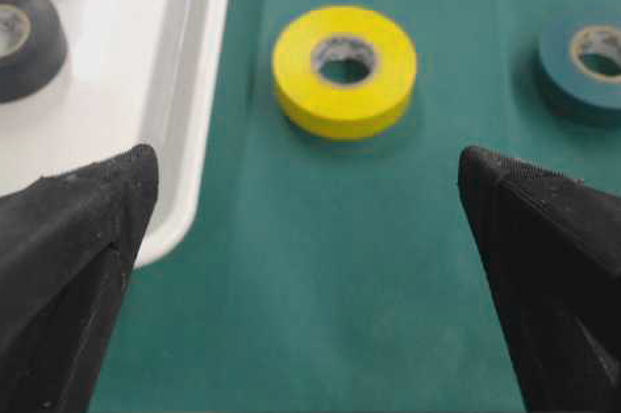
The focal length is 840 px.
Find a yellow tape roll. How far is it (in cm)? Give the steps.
Position in the image: (338, 111)
Endpoints: (274, 73), (415, 73)
Apparent size = 415 - 274 = 141 px
Actual size: about 7.3 cm
Distance = focal length * actual size / apparent size = 840 * 7.3 / 141 = 43.5 cm
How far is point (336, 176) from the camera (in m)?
0.420
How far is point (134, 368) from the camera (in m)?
0.366
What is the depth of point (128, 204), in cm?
14.5
